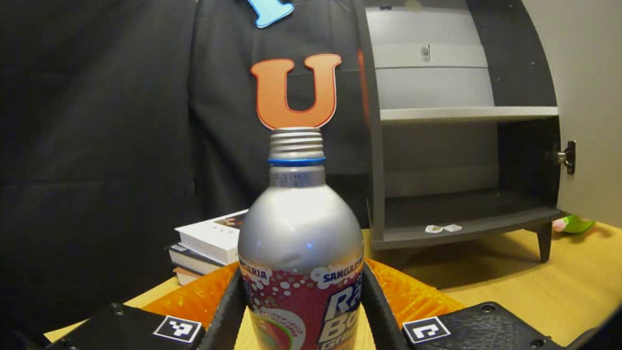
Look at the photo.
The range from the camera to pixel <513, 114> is 295mm.
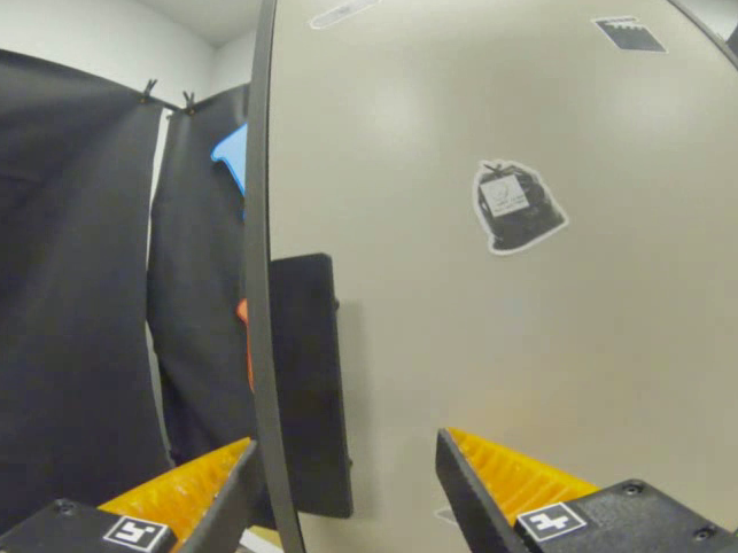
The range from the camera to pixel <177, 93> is 1021mm.
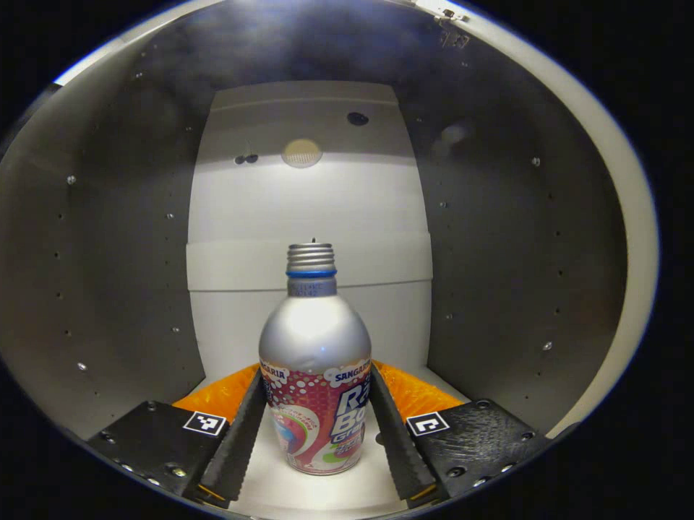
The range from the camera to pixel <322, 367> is 90mm.
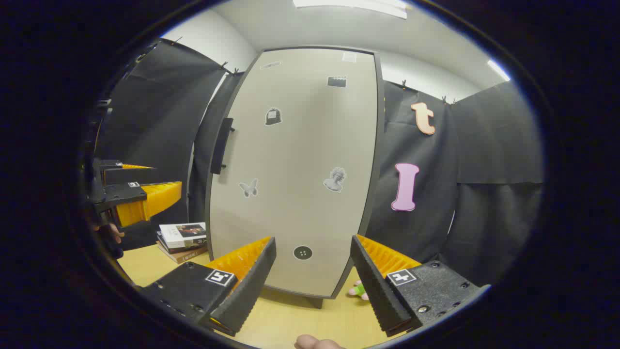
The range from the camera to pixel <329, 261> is 295mm.
